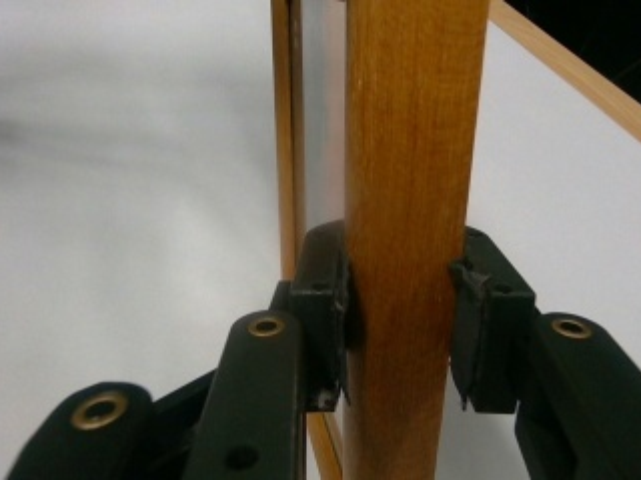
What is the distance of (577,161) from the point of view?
329 millimetres

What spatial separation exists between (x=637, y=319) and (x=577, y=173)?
0.126 m

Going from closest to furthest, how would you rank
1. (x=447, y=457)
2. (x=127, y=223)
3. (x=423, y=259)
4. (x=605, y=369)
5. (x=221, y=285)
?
(x=605, y=369)
(x=423, y=259)
(x=447, y=457)
(x=221, y=285)
(x=127, y=223)

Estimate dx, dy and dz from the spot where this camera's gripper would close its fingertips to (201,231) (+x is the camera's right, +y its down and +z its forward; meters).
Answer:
(-0.087, -0.012, 0.154)

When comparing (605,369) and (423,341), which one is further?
(423,341)

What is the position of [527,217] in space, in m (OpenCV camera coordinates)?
(0.142, -0.016, 0.288)

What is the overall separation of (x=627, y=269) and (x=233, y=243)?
24.8cm

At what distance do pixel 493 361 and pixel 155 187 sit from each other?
25.8 centimetres

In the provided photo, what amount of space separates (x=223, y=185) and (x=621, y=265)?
0.264 m

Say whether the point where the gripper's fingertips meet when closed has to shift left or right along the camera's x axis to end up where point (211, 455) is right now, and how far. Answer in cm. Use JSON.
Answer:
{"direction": "left", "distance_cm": 2.8}

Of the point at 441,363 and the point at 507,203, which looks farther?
the point at 507,203

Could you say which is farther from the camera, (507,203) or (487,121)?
(487,121)

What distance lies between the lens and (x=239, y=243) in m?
0.261

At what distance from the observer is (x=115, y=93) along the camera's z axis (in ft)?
1.136

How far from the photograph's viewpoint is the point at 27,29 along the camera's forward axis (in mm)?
396

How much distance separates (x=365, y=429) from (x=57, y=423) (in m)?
0.058

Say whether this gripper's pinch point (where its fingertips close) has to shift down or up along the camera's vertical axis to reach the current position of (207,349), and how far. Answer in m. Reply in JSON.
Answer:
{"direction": "down", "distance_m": 0.047}

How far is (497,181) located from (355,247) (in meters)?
0.263

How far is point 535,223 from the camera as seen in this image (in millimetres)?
285

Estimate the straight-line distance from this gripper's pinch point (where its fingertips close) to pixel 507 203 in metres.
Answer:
0.220

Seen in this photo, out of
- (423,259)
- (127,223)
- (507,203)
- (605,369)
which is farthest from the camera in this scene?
(507,203)

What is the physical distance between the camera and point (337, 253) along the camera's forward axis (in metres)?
0.087

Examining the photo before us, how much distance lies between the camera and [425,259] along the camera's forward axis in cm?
7.9

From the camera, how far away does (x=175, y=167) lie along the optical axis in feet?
0.980

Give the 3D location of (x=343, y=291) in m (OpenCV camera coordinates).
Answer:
(0.004, 0.009, 0.079)

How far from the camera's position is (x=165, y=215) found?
0.892 feet

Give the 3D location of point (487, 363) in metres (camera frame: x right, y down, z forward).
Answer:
(0.029, 0.021, 0.074)
